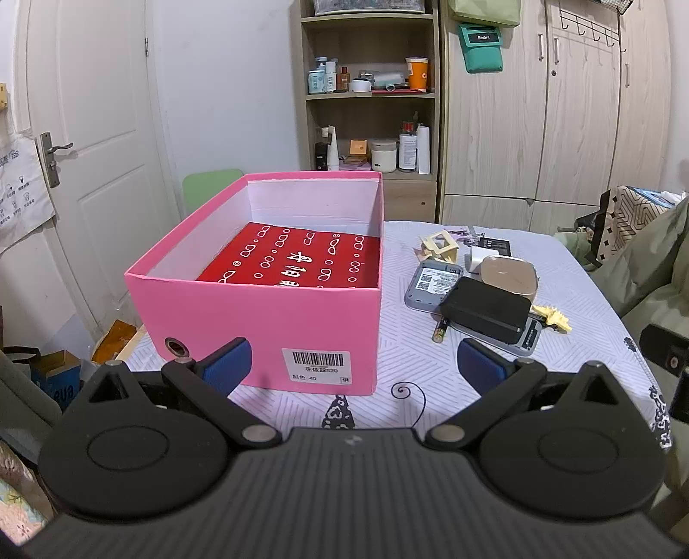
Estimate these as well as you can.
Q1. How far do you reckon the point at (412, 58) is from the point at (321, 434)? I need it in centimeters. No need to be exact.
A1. 122 cm

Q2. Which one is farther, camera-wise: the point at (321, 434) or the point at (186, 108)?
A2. the point at (186, 108)

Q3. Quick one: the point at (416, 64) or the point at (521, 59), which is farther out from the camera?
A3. the point at (416, 64)

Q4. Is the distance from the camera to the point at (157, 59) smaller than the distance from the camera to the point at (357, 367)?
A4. no

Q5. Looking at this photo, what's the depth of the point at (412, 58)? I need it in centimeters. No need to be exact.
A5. 96 cm

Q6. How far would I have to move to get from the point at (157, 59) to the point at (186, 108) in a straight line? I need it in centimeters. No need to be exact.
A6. 35 cm

